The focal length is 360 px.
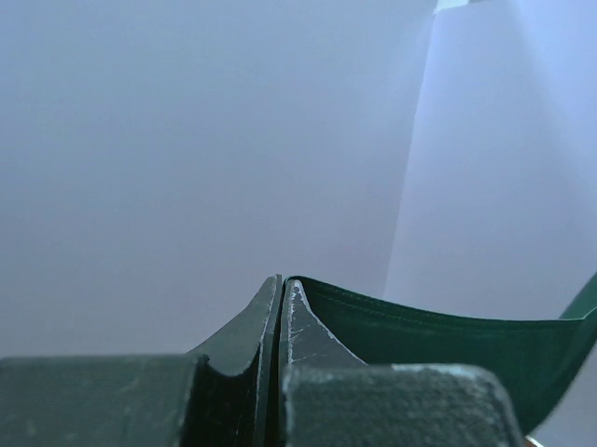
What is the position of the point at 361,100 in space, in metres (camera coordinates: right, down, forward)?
(0.143, -0.319, 0.913)

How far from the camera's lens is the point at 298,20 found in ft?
2.512

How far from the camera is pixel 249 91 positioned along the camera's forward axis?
2.452ft

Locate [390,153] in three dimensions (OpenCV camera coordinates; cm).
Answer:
(24.3, -20.8, 102.9)

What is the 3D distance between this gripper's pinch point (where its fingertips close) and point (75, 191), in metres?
0.622

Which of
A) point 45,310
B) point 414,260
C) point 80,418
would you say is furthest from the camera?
point 414,260

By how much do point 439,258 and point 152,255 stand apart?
2.469 ft

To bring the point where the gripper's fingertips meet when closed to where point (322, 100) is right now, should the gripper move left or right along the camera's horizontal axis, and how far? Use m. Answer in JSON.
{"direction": "right", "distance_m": 0.050}

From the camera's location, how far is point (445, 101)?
3.148ft

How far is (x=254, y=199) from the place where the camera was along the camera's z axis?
2.728ft

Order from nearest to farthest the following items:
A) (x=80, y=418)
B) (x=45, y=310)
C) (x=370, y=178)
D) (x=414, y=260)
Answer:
(x=80, y=418)
(x=45, y=310)
(x=370, y=178)
(x=414, y=260)

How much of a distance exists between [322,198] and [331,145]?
13.7 cm

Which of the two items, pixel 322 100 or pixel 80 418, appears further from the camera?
pixel 322 100

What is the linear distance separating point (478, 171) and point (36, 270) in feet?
3.184

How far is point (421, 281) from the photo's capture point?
3.589 ft

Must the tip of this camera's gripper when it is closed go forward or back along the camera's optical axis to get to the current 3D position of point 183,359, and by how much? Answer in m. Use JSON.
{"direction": "back", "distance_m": 0.115}

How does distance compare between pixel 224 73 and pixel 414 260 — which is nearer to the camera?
pixel 224 73

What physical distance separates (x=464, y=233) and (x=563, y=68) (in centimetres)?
42.2

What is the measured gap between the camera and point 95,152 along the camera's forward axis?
0.625m

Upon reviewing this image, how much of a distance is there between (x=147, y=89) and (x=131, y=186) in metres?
0.178

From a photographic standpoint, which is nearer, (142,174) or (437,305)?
(142,174)

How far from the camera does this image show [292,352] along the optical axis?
7.7cm

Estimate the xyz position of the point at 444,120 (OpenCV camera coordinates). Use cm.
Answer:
(37.4, -28.4, 96.8)

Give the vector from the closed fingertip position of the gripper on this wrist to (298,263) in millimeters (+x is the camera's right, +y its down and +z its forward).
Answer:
(-7, 73, 822)

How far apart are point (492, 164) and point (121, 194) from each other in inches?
32.41

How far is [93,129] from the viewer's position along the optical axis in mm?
614

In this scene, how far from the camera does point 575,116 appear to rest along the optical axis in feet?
2.374
